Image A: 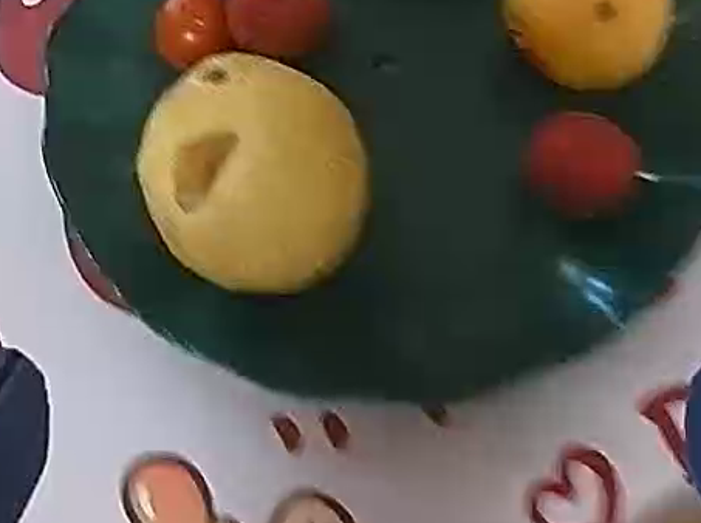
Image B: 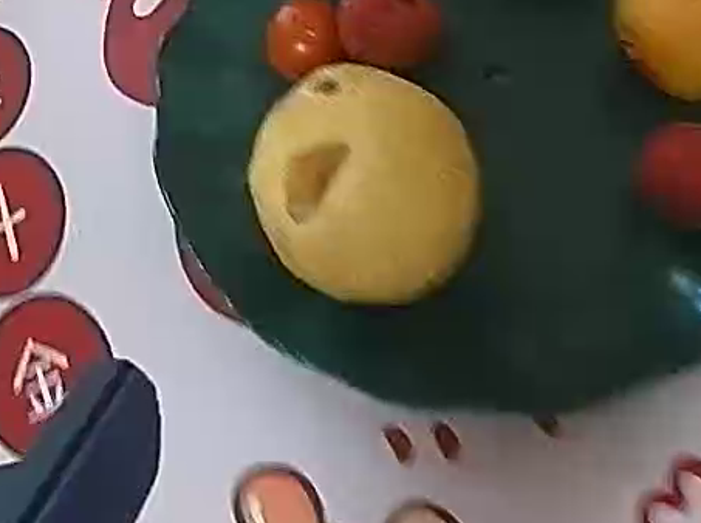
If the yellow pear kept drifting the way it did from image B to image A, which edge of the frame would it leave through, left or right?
Left.
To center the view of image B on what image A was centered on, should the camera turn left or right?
Right.
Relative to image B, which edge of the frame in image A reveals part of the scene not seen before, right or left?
Right.
